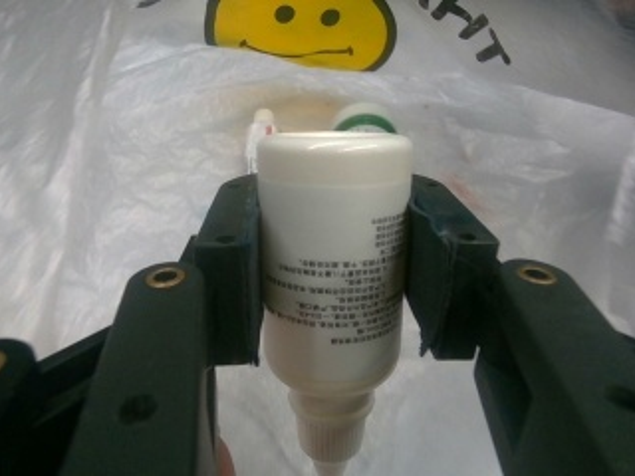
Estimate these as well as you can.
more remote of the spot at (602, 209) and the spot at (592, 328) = spot at (602, 209)
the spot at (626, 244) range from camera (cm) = 25
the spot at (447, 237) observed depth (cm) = 8
